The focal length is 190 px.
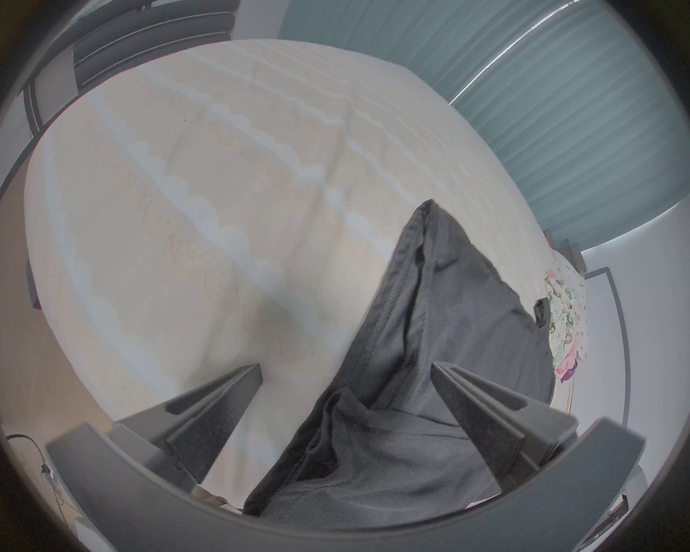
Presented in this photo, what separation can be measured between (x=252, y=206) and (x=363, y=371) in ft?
0.396

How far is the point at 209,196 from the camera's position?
0.092m

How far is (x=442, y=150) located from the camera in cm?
28.5

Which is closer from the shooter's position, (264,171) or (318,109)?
(264,171)

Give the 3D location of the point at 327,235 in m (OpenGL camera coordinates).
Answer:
(-0.011, 0.027, -0.123)

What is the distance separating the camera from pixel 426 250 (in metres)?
0.153

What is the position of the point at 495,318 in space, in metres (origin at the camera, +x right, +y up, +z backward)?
(0.162, -0.046, -0.164)

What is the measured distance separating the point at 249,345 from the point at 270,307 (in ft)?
0.075

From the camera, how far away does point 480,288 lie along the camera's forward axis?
6.94 inches

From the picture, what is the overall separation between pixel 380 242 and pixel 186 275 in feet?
0.425

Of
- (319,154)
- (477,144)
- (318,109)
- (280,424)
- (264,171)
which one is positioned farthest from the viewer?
(477,144)

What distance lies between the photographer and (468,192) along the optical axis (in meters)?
0.275

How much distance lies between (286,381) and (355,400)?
4.0 cm

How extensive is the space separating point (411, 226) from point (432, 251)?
0.098ft

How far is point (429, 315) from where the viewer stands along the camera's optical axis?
0.455 ft

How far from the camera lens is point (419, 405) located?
10.6 cm

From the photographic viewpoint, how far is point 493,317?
6.43 inches

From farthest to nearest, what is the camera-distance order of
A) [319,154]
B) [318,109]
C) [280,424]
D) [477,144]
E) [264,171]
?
[477,144]
[318,109]
[319,154]
[264,171]
[280,424]

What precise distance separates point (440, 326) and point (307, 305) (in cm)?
10.7

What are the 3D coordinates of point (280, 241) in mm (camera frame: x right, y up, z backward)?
(-38, 21, -106)

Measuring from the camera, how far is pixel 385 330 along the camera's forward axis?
4.76 inches

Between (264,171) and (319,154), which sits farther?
(319,154)
